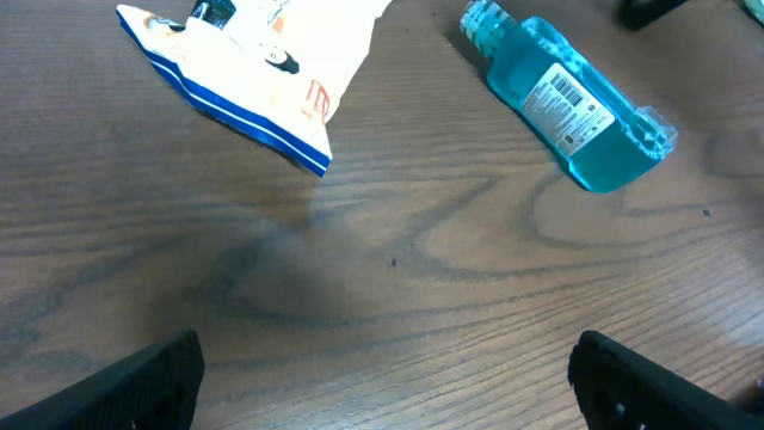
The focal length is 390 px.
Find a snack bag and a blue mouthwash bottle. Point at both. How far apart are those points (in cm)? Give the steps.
Snack bag: pixel (260, 59), depth ~ 18.8 cm
Blue mouthwash bottle: pixel (609, 139), depth ~ 27.1 cm
Gap across the image ~ 22.0 cm
Depth gap = 27.1 - 18.8 = 8.3 cm
Straight-line distance = sqrt(gap across the image**2 + depth gap**2) = sqrt(22.0**2 + 8.3**2) = 23.5 cm
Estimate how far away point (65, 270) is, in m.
0.186
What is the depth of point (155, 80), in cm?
23.7
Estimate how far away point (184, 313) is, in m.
0.195
